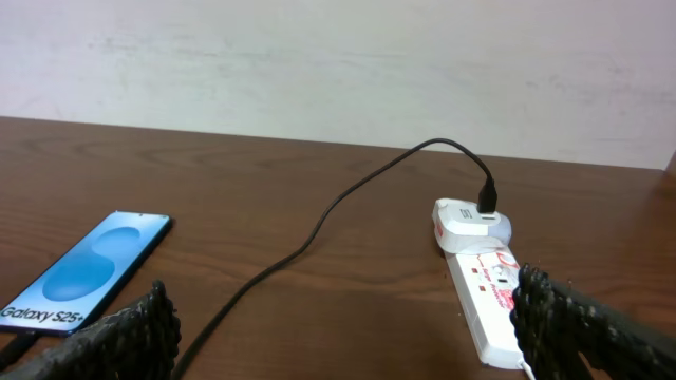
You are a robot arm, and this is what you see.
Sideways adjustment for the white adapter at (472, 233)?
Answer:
I'd say 13.0 centimetres to the right.
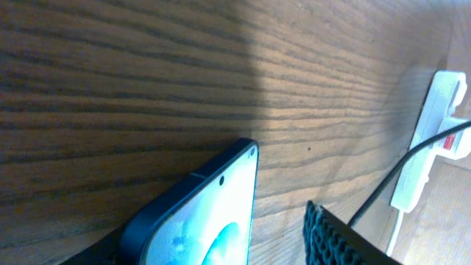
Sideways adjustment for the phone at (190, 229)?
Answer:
I'd say 1.6 centimetres to the left.
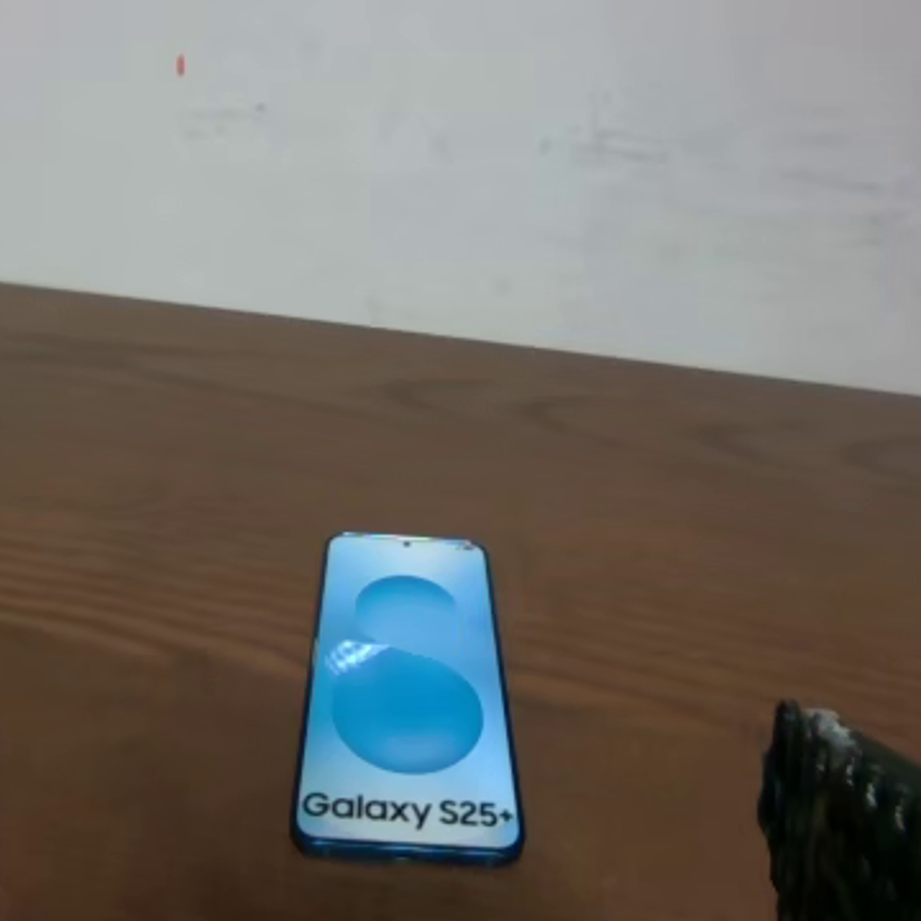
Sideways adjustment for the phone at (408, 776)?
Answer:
I'd say 1.1 centimetres to the right.
